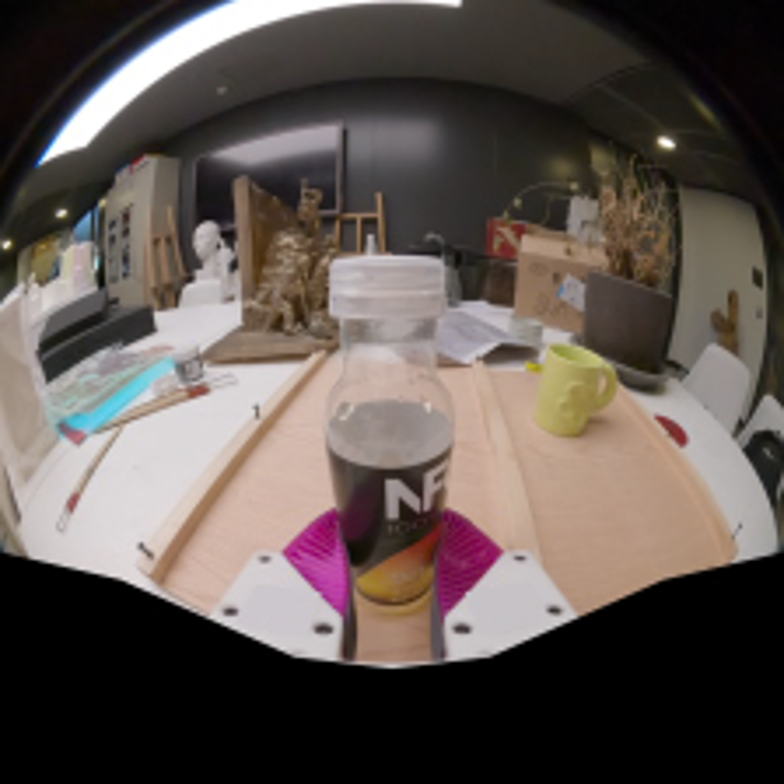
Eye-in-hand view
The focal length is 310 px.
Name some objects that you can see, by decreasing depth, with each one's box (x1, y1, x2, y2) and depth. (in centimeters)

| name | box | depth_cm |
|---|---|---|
| black television | [196, 122, 343, 231] | 192.5 |
| white chair | [178, 280, 224, 308] | 163.6 |
| cardboard box | [514, 231, 606, 332] | 74.7 |
| white paper sheet | [438, 312, 539, 364] | 64.5 |
| brown sculpture | [203, 178, 340, 360] | 62.7 |
| wooden board | [203, 329, 336, 364] | 54.0 |
| dark plant pot | [581, 270, 672, 374] | 44.7 |
| paintbrush | [94, 374, 234, 434] | 42.0 |
| yellow-green mug | [536, 343, 616, 438] | 30.2 |
| wooden board | [147, 357, 735, 662] | 21.9 |

